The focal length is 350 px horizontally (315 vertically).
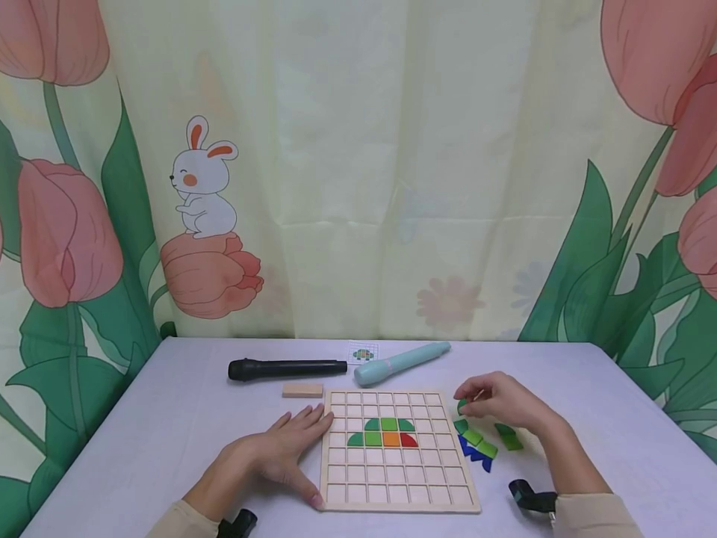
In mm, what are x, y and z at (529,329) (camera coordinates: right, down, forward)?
(388, 153, 826)

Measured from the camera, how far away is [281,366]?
0.69 m

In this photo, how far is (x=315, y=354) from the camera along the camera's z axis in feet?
2.44

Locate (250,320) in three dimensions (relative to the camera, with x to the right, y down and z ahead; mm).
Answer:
(-260, 137, 819)

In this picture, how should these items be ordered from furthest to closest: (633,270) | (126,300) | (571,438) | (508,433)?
(633,270), (126,300), (508,433), (571,438)

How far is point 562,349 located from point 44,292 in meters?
0.98

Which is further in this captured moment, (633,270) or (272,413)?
(633,270)

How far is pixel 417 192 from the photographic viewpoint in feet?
2.17

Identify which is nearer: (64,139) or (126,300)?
(64,139)

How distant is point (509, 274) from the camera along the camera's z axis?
2.512 ft

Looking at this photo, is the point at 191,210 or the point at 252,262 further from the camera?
the point at 252,262

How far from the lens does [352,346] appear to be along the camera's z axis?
798mm

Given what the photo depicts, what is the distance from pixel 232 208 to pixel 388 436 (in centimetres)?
53.9

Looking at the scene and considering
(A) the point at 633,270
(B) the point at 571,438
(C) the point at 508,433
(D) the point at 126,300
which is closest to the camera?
(B) the point at 571,438

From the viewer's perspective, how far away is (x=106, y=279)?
2.022ft

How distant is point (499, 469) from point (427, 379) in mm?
201

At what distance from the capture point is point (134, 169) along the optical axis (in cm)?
64.0

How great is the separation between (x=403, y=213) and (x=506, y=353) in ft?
1.34

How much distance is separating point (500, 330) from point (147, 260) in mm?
816

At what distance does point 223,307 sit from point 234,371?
18.3 cm

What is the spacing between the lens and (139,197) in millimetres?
668

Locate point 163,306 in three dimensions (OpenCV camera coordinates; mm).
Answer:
(-461, 96, 791)

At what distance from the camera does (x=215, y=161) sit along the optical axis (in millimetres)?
620
